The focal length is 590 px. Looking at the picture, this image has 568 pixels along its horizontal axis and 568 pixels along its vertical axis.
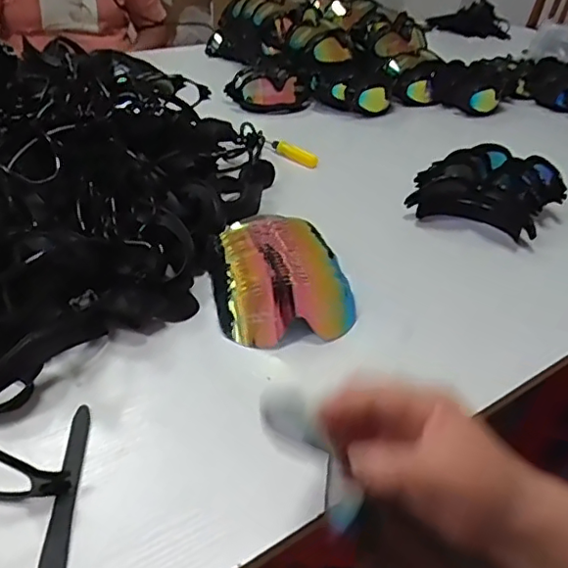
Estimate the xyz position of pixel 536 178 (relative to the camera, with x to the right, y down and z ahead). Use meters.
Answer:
(0.318, -0.133, 0.750)

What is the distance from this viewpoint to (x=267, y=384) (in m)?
0.490

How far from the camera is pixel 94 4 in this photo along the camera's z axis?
1445mm

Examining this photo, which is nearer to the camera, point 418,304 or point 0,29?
point 418,304

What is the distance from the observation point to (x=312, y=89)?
41.79 inches

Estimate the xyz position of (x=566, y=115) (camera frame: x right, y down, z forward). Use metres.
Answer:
(0.529, -0.316, 1.113)

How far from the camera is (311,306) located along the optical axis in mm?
522

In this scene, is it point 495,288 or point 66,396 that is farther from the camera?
point 495,288

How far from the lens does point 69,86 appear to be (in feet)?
2.432

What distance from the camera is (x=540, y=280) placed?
0.758 meters

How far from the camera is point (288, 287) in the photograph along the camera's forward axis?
20.88 inches

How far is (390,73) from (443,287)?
489 mm

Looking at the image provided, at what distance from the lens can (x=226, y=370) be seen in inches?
19.75

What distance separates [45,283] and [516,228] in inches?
20.85

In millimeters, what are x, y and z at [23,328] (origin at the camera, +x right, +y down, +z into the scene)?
(-209, 36, 478)

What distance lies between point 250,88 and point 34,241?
646 millimetres

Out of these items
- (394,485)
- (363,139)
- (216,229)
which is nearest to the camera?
(394,485)

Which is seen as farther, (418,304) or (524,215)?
(418,304)

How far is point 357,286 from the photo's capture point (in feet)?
2.749

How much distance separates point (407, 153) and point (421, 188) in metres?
0.336

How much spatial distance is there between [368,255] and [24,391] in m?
0.466

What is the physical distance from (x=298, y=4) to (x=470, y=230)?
693mm

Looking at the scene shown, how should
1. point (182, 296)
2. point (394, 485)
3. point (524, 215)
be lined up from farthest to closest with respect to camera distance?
point (524, 215) → point (182, 296) → point (394, 485)
